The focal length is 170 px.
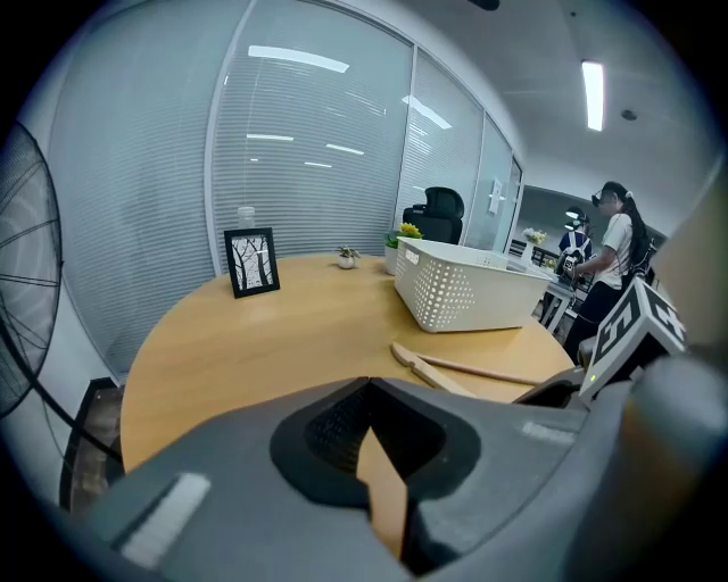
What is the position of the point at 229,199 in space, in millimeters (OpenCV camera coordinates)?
(-631, -443, 616)

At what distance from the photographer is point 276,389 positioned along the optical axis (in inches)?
7.03

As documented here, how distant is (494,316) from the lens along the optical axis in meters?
0.307

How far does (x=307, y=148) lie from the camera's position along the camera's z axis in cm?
68.1

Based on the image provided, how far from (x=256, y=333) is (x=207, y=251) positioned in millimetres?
742

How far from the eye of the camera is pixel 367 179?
90.9cm

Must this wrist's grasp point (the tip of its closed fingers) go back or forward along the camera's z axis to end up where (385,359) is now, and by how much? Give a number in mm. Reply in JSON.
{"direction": "forward", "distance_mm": 135}

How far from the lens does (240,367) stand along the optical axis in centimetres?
19.3

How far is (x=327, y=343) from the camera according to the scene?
263 millimetres

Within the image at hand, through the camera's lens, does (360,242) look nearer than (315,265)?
No

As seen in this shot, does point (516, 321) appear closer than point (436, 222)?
Yes

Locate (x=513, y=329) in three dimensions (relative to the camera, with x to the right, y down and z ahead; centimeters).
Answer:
(36.6, 8.5, 34.5)

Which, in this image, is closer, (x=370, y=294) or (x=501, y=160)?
(x=370, y=294)

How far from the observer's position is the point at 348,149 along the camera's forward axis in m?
0.774

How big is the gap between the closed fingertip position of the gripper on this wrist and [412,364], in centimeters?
14.1

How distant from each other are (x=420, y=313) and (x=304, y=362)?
0.219 m

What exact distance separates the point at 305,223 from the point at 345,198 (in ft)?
0.880

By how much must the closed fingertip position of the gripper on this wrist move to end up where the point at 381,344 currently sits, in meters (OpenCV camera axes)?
(0.019, 0.029, 0.164)

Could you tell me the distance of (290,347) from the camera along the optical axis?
24.4cm

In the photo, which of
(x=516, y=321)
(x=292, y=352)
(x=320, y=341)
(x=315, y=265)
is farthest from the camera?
(x=315, y=265)

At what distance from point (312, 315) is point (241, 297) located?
0.190 m

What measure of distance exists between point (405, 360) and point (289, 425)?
0.669ft

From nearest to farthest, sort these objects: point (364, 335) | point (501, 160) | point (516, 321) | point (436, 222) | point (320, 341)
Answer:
point (320, 341), point (364, 335), point (516, 321), point (436, 222), point (501, 160)

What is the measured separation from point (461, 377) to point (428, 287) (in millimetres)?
155

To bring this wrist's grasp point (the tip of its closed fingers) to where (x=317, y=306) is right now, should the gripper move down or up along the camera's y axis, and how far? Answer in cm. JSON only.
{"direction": "up", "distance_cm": 2.8}

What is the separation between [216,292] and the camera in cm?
35.8

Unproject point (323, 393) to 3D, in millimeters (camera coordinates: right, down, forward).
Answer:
(-22, 53, 83)
